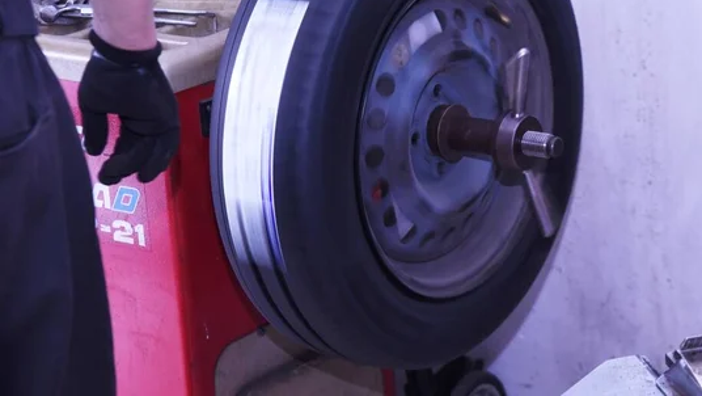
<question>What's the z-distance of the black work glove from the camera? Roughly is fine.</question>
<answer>1.6 m</answer>
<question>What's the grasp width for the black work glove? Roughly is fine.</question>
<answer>0.1 m</answer>
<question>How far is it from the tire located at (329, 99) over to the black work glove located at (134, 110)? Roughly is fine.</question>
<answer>0.2 m</answer>
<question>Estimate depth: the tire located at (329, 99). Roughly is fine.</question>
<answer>1.6 m</answer>
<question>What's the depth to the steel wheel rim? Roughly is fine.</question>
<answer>1.7 m</answer>
